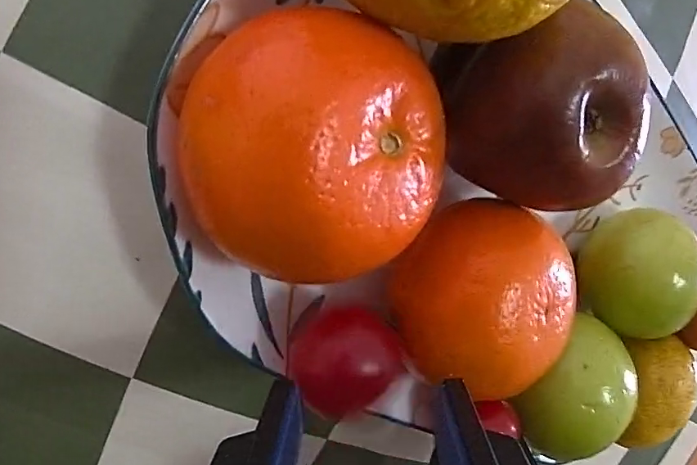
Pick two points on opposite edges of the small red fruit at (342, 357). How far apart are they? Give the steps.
True span ≈ 2.9 cm
Endpoints: (306, 319), (379, 397)
Span in the image = sqrt((379 - 306)^2 + (397 - 319)^2) = 107 px
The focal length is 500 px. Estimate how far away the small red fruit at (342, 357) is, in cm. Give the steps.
Depth = focal length * true span / span in the image = 500 * 2.9 / 107 = 13.6 cm
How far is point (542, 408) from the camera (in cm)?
16.7
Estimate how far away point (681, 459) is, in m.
0.364
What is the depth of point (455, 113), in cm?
12.6
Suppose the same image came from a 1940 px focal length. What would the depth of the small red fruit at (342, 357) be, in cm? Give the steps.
Depth = focal length * true span / span in the image = 1940 * 2.9 / 107 = 52.6 cm
